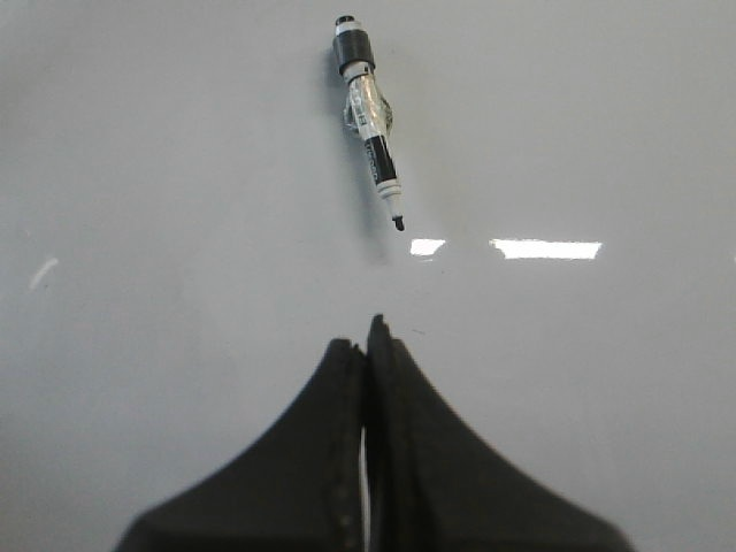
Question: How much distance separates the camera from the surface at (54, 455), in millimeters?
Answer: 368 millimeters

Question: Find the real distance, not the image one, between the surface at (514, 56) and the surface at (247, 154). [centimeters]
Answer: 18.6 centimeters

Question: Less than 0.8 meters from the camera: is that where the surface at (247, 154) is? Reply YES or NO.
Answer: YES

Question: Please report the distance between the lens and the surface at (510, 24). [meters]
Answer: 0.374 meters

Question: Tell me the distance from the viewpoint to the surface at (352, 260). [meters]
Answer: 0.364 meters

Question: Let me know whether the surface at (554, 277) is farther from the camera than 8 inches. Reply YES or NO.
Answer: YES

